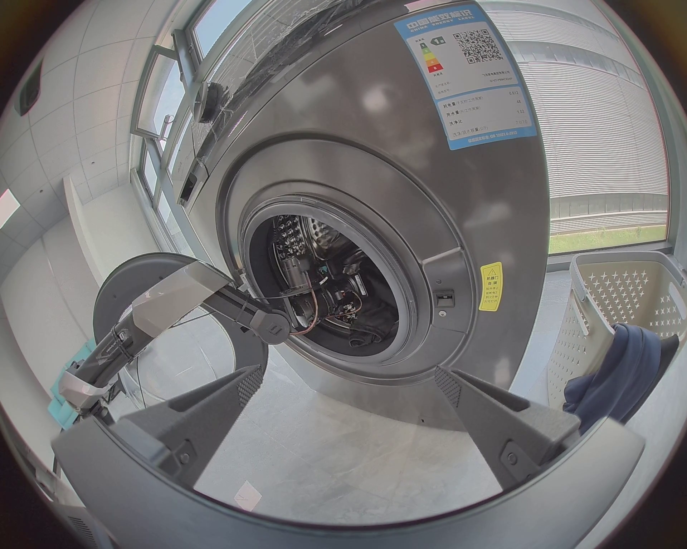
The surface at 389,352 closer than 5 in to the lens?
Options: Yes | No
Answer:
No
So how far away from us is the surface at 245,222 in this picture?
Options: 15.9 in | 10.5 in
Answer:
10.5 in
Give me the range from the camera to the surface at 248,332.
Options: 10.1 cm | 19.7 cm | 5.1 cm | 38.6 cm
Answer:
38.6 cm
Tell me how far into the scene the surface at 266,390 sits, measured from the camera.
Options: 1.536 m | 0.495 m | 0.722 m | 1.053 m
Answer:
0.722 m
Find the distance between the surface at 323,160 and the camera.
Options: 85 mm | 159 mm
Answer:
159 mm
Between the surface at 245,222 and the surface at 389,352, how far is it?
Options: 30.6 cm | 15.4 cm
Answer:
30.6 cm
